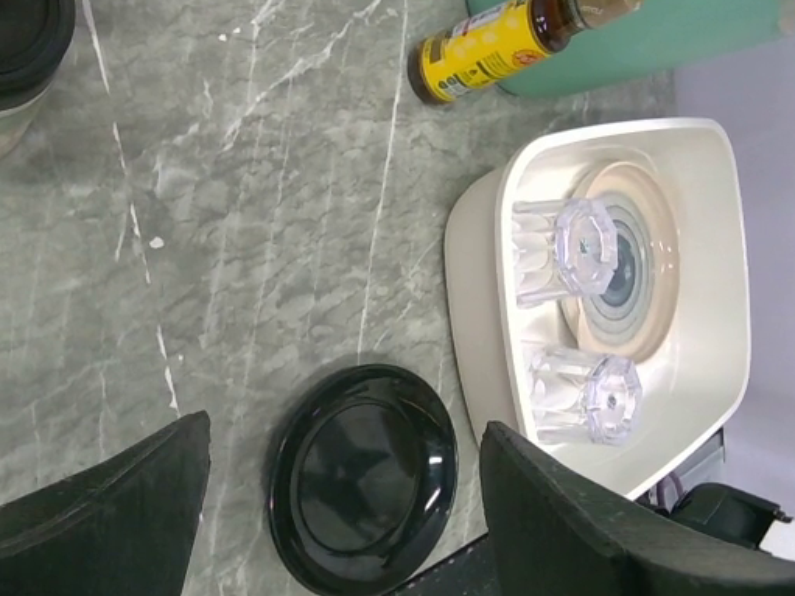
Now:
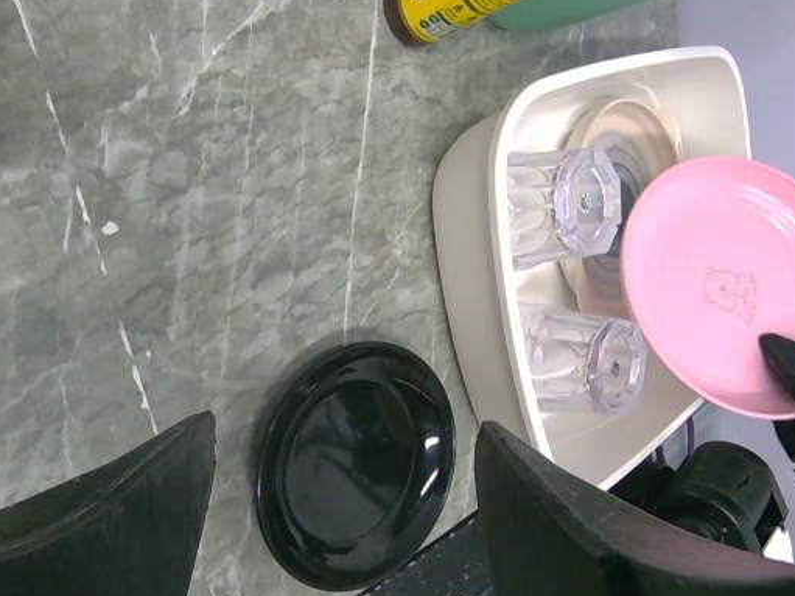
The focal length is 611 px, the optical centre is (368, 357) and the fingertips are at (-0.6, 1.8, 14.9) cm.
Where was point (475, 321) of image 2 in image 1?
[479, 349]
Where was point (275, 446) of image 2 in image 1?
[290, 455]
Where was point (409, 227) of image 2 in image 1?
[422, 264]
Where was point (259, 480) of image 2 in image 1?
[272, 485]
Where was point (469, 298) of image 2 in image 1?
[474, 328]
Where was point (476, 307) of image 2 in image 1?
[481, 336]
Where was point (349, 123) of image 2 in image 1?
[372, 167]
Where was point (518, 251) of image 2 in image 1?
[522, 290]
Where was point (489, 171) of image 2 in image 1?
[495, 214]
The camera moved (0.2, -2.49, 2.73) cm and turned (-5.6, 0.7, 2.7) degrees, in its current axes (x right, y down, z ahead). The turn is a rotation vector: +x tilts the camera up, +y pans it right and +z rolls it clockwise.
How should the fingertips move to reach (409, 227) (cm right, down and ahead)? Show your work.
In image 1: (422, 264)
Lens distortion: small
Without the rotation = (422, 264) rotated by (5.6, -0.7, -2.7) degrees = (410, 200)
Shift in y = 200 − 227 = -27 px
Pixels from centre = 200 − 357 = -157 px
Depth = (focal length × move down − pixels from centre × move ahead) ÷ shift = (611 × (-2.49) − (-157) × 2.73) ÷ (-27) = (-1521.39 − (-428.61)) ÷ (-27) = -1092.78 ÷ (-27) = 40.5 cm
Right of the camera = (x − centre x) × depth ÷ focal length = (409 − 368) × 40.5 ÷ 611 = 2.7 cm
Down from the camera = (y − centre y) × depth ÷ focal length = (227 − 357) × 40.5 ÷ 611 = -8.6 cm
Offset = (right, down, depth) − fingertips = (2.7, -8.6, 40.5) − (-0.6, 1.8, 14.9) = (3.3, -10.4, 25.6) cm
Between the fingers? no
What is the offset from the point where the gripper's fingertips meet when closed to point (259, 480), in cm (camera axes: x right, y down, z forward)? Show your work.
In image 1: (272, 485)
Lens distortion: small
Without the rotation = (272, 485) rotated by (5.6, -0.7, -2.7) degrees = (271, 428)
Shift in y = 428 − 480 = -52 px
Pixels from centre = 428 − 357 = 71 px
Depth = (focal length × move down − pixels from centre × move ahead) ÷ shift = (611 × (-2.49) − 71 × 2.73) ÷ (-52) = (-1521.39 − 193.83) ÷ (-52) = -1715.22 ÷ (-52) = 33.0 cm
Right of the camera = (x − centre x) × depth ÷ focal length = (259 − 368) × 33.0 ÷ 611 = -5.9 cm
Down from the camera = (y − centre y) × depth ÷ focal length = (480 − 357) × 33.0 ÷ 611 = 6.6 cm
Offset = (right, down, depth) − fingertips = (-5.9, 6.6, 33.0) − (-0.6, 1.8, 14.9) = (-5.3, 4.8, 18.1) cm
Between the fingers? no
